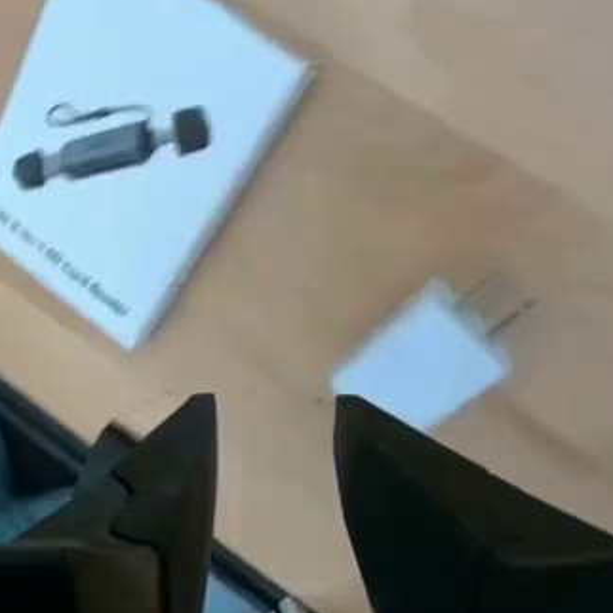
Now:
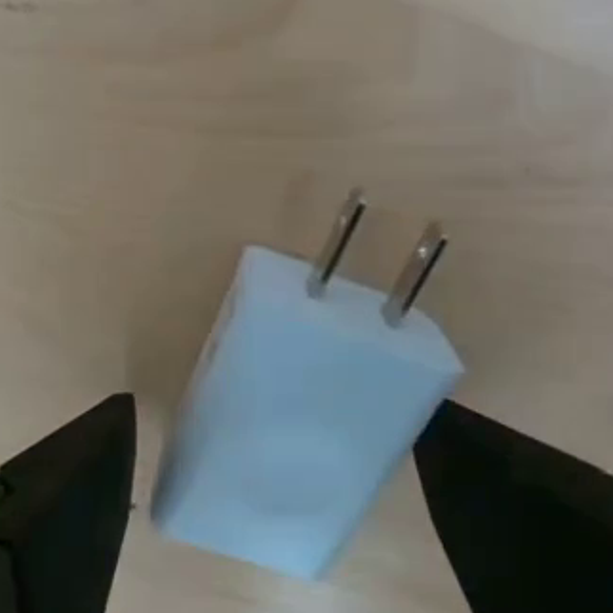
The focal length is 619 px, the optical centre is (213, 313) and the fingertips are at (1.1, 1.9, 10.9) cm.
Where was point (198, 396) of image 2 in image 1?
[373, 341]
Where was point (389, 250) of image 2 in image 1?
[502, 302]
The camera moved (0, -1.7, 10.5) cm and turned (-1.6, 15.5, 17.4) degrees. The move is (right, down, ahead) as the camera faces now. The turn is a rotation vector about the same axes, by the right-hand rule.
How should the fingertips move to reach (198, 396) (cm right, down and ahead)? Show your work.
In image 1: (373, 341)
Lens distortion: small
With the camera's turn undone = (373, 341) rotated by (1.6, -15.5, -17.4) degrees = (203, 301)
Disparity in y = 301 - 396 = -95 px
Pixels from centre = 301 - 313 = -12 px
Depth = (focal length × move down - pixels from centre × move ahead) / disparity = (619 × (-1.7) - (-12) × 10.5) / (-95) = (-1052.3 - (-126)) / (-95) = -926.3 / (-95) = 9.8 cm
Right of the camera = (x - centre x) × depth / focal length = (198 - 213) × 9.8 / 619 = -0.2 cm
Down from the camera = (y - centre y) × depth / focal length = (396 - 313) × 9.8 / 619 = 1.3 cm
Offset = (right, down, depth) - fingertips = (-0.2, 1.3, 9.8) - (1.1, 1.9, 10.9) = (-1.3, -0.6, -1.1) cm
Between the fingers? yes
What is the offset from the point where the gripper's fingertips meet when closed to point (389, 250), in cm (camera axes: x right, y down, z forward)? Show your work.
In image 1: (502, 302)
Lens distortion: small
With the camera's turn undone = (502, 302) rotated by (1.6, -15.5, -17.4) degrees = (302, 231)
Disparity in x = 302 - 389 = -87 px
Pixels from centre = 302 - 213 = 89 px
Depth = (focal length × move right - pixels from centre × move ahead) / disparity = (619 × 0 - 89 × 10.5) / (-87) = (0 - 934.5) / (-87) = -934.5 / (-87) = 10.7 cm
Right of the camera = (x - centre x) × depth / focal length = (389 - 213) × 10.7 / 619 = 3.0 cm
Down from the camera = (y - centre y) × depth / focal length = (250 - 313) × 10.7 / 619 = -1.1 cm
Offset = (right, down, depth) - fingertips = (3.0, -1.1, 10.7) - (1.1, 1.9, 10.9) = (1.9, -3.0, -0.2) cm
Between the fingers? no
